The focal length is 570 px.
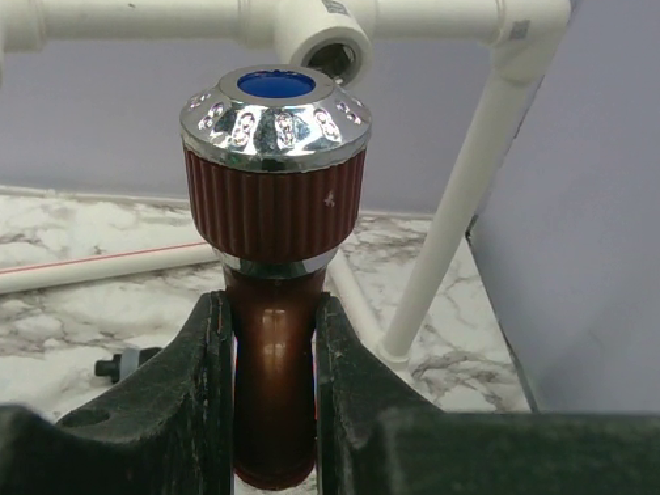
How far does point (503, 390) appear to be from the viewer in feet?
1.96

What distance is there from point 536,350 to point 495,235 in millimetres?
164

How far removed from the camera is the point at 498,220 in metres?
0.75

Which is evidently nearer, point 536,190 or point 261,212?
point 261,212

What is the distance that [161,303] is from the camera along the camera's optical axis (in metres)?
0.59

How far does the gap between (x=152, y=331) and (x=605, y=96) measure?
50.3 cm

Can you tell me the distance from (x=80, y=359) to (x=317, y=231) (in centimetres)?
49.3

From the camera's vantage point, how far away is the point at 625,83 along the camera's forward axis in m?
0.53

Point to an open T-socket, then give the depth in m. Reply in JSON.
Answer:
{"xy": [328, 42], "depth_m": 0.232}

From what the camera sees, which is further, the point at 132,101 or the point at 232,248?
the point at 132,101

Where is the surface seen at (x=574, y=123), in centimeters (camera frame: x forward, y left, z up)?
(60.4, -25.5, 13.0)

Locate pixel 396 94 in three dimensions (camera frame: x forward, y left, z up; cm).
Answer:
(64.4, -7.4, 17.3)

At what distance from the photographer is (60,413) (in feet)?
1.60

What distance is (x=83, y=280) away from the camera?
59.5 centimetres

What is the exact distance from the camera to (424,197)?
0.76m

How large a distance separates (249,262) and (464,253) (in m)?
0.65

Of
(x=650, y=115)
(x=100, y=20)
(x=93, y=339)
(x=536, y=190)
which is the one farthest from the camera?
(x=536, y=190)

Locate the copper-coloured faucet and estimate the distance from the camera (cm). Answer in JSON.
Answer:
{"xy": [271, 198], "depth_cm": 10.3}

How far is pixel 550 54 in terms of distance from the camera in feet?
1.04
